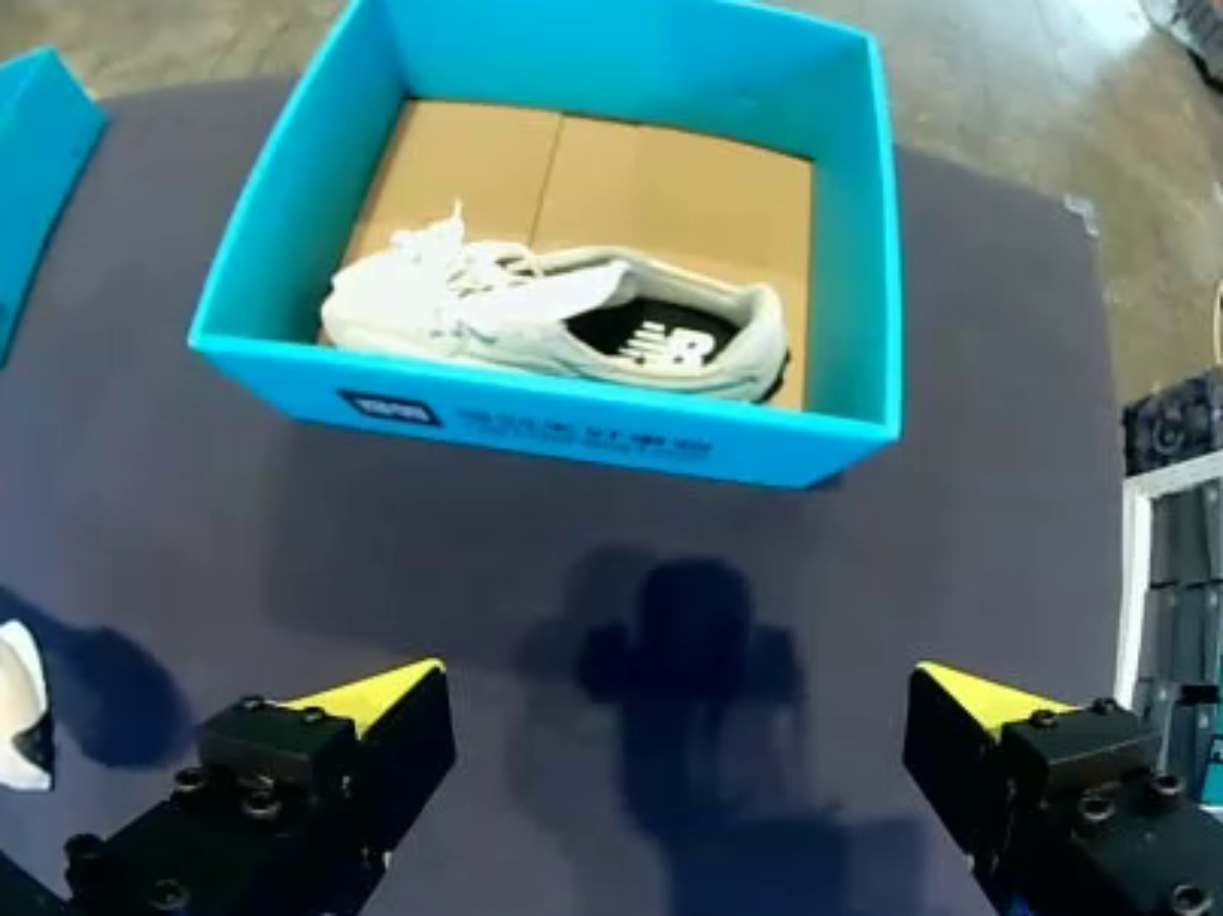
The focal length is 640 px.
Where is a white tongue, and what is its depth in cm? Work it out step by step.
Position in the image: (562, 295)
Endpoints: (472, 315), (624, 283)
Apparent size = √((624 - 472)² + (315 - 283)²) = 155 px
Actual size ≈ 8.2 cm
Depth = focal length · actual size / apparent size = 640 · 8.2 / 155 = 33.9 cm
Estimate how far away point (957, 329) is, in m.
0.485
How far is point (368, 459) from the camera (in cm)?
39.5
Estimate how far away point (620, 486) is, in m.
0.416
